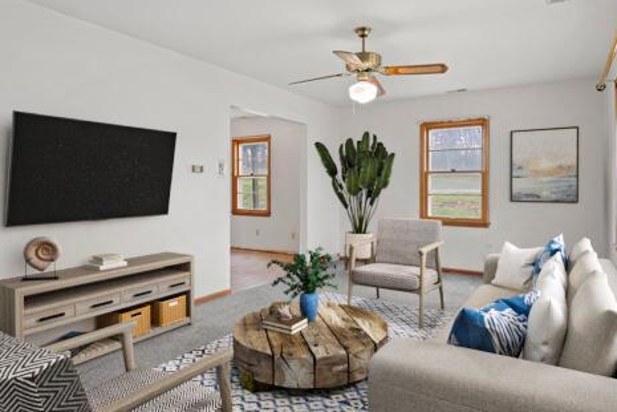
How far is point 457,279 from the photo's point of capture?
18.0ft

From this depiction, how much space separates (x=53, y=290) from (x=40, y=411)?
2.10m

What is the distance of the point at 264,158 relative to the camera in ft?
25.6

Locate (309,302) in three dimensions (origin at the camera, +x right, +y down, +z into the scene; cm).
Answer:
(1, 63, 279)

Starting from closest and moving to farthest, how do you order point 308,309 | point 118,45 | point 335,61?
point 308,309 < point 118,45 < point 335,61

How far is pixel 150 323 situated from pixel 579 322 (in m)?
3.14

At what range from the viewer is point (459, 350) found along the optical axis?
148 cm

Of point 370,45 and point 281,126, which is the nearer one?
point 370,45

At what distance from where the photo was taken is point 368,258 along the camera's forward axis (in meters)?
5.44

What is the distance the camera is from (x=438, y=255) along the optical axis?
13.1ft

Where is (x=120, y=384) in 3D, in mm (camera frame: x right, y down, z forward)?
(-768, 728, 1777)

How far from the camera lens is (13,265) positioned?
3.05 meters

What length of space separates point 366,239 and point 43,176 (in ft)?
10.8

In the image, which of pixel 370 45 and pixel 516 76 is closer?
pixel 370 45

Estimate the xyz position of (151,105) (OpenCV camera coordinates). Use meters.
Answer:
(-1.45, -0.93, 3.90)

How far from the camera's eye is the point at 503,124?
5454 millimetres

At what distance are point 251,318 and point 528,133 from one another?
435 cm

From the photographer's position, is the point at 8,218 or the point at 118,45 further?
the point at 118,45

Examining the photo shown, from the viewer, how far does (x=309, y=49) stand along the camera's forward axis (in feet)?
13.0

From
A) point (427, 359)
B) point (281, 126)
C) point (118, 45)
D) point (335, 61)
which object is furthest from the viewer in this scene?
point (281, 126)

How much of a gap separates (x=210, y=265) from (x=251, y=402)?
2.33 meters

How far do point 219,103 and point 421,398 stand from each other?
3957 mm

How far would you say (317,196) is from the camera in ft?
21.1
